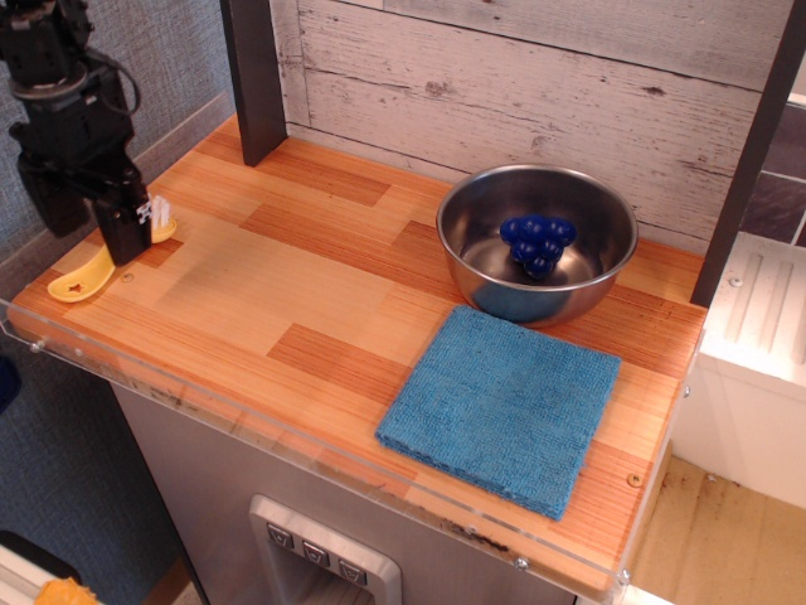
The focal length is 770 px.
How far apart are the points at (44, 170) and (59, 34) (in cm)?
9.6
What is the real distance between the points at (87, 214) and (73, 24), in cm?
14.1
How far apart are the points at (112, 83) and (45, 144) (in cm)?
4.9
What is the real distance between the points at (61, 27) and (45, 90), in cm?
3.2
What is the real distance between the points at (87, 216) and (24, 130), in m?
0.07
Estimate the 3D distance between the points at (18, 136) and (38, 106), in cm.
5.2
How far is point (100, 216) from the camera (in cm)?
42.8
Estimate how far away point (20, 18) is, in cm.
37.1
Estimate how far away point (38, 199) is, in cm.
45.8
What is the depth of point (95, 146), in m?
0.43
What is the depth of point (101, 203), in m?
0.42
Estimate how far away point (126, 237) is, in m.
0.45
